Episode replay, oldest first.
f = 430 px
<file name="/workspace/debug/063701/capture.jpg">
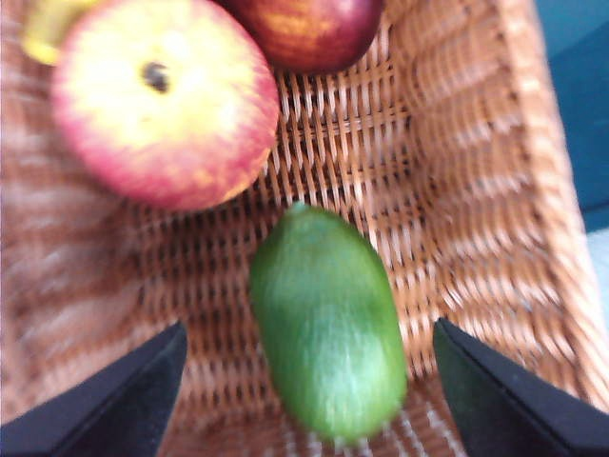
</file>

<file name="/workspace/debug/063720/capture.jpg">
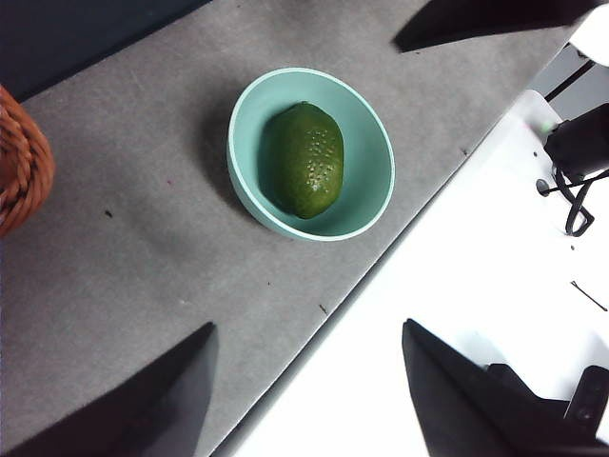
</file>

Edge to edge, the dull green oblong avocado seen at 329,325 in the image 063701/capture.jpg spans 49 mm.
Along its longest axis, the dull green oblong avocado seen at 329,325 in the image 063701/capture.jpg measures 82 mm.
